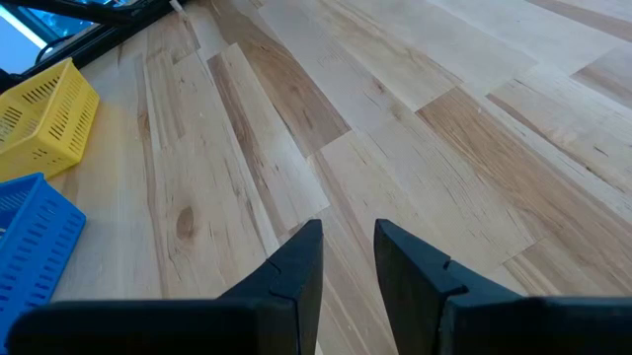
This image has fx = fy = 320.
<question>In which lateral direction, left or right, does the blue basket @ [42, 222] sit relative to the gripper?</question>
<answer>left</answer>
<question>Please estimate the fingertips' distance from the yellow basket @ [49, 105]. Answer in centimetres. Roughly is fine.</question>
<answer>41 centimetres</answer>
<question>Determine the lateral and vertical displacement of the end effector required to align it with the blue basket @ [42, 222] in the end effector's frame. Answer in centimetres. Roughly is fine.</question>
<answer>24 centimetres to the left, 7 centimetres down</answer>
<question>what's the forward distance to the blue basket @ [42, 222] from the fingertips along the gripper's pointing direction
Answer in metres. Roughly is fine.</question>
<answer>0.14 metres</answer>
